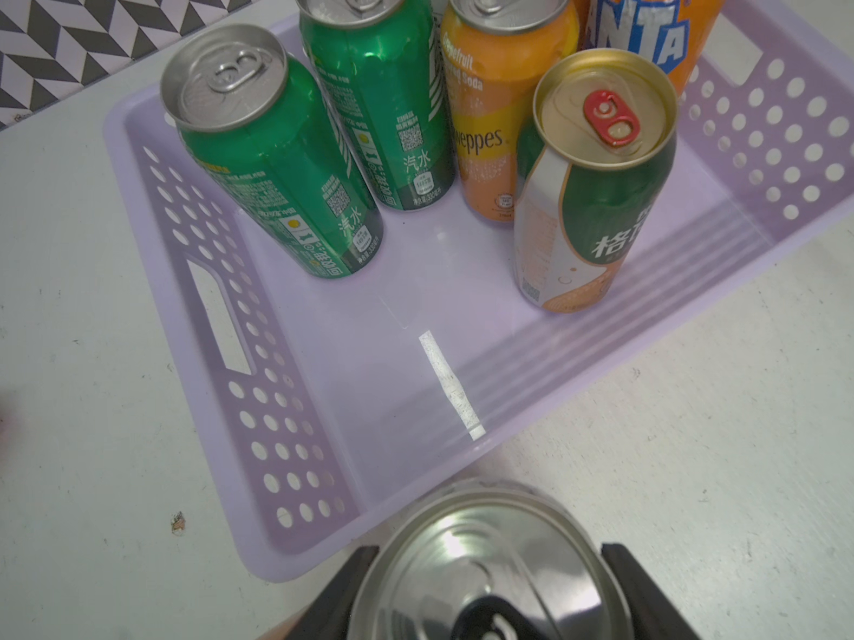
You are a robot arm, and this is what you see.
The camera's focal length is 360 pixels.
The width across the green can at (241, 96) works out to 60 millimetres.
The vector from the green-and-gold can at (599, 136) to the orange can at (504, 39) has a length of 62 millimetres.
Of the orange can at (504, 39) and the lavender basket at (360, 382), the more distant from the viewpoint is the lavender basket.
